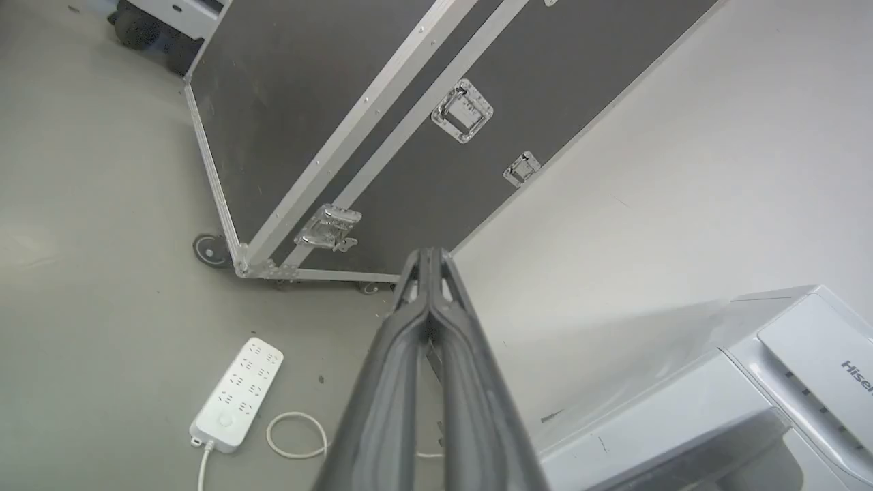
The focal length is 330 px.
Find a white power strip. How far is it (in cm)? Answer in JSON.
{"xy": [237, 395], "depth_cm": 70.3}
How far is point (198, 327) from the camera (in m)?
0.786
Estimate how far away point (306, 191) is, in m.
0.773
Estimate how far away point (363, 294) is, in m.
1.317
